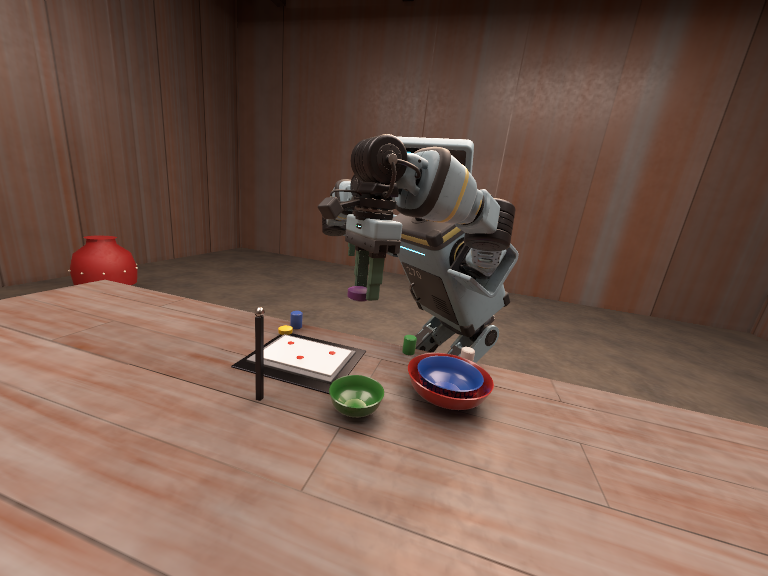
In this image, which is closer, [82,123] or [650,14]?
[82,123]

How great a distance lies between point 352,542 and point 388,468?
0.409 ft

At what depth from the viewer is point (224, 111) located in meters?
5.08

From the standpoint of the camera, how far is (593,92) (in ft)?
13.15

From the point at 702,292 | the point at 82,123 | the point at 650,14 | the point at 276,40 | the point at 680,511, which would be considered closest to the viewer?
the point at 680,511

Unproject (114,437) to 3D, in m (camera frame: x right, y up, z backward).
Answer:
(-0.434, -0.241, -0.501)

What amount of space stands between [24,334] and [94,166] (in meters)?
3.91

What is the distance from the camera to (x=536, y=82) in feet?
13.60

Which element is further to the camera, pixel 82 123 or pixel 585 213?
pixel 585 213

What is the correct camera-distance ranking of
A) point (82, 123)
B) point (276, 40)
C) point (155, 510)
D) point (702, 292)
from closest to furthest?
point (155, 510) → point (82, 123) → point (702, 292) → point (276, 40)

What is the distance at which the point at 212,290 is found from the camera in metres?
3.50

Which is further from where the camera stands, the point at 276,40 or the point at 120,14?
the point at 276,40

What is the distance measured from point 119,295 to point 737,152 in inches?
239.91

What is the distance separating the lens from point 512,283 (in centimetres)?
483.4

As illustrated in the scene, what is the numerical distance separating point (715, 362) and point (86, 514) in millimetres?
4549

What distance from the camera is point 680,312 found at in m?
4.33

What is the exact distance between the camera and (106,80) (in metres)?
3.47

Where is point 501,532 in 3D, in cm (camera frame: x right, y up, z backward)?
(15.9, -33.0, -42.0)

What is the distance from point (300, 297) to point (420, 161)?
3.29 m

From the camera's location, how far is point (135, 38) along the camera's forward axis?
3670mm

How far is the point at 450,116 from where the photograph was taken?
451.5cm

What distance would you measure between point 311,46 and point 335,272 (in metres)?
3.50

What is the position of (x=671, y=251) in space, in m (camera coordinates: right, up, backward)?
(3.872, 0.492, -4.188)
